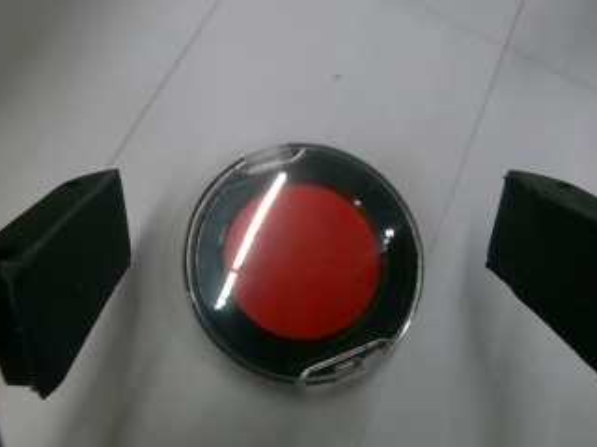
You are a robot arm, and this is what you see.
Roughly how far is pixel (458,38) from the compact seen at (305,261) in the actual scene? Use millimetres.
99

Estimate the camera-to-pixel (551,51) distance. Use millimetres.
146

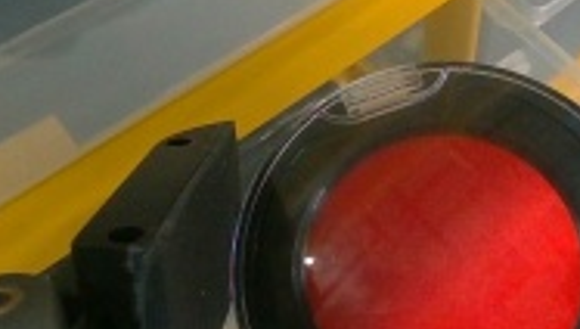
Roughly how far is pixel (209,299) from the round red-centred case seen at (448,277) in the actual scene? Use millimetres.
32

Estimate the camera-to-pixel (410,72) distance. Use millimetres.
93

